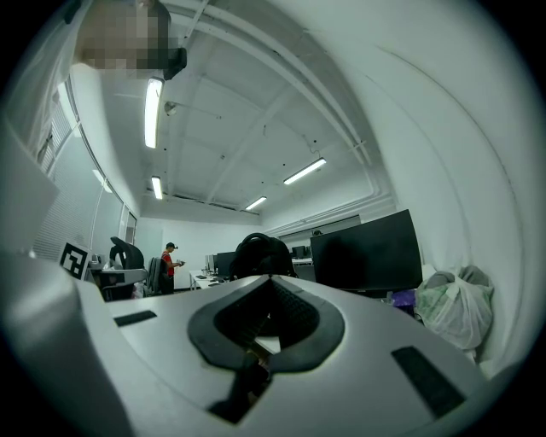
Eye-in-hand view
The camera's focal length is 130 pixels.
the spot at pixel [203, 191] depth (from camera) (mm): 4139
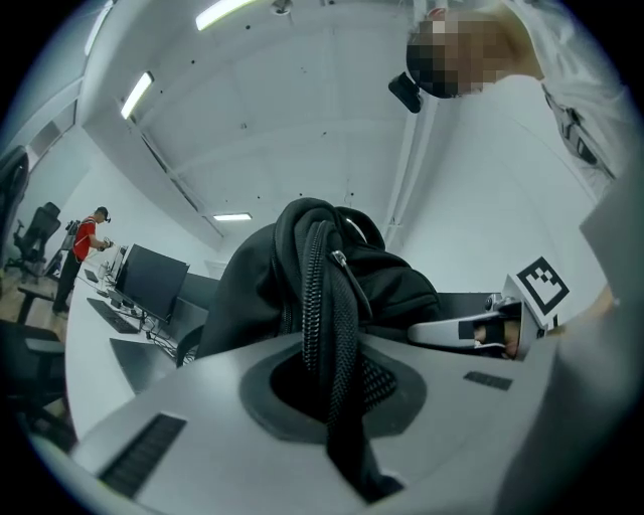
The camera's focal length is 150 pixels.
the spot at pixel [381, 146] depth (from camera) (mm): 1785
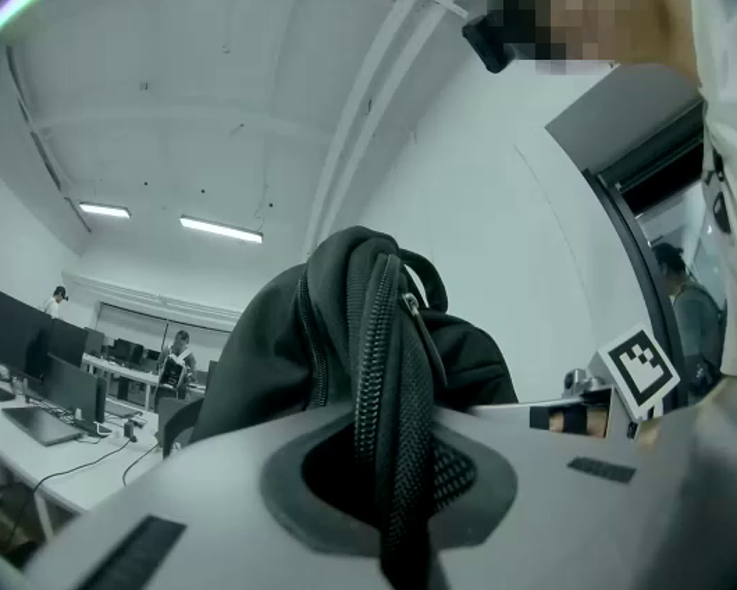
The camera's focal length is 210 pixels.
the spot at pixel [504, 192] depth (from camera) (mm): 534
